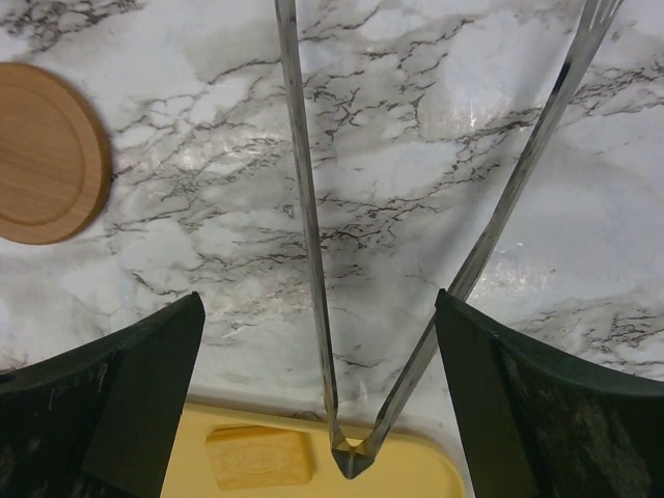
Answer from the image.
How far from the camera would you say the spot at (x=302, y=79) is?
=> 7.5 in
distance camera the spot at (x=395, y=121)
=> 7.5 in
Depth-wise, the spot at (x=486, y=42) or the spot at (x=417, y=326): which comes first?
=> the spot at (x=486, y=42)
What's the length of the vector from the spot at (x=486, y=42) to the spot at (x=302, y=79)?
=> 3.3 in
Please tell me the depth of the spot at (x=395, y=311) as seen from the camera.
=> 8.3 in
Camera-to-spot at (x=255, y=387) range?
=> 9.0 in
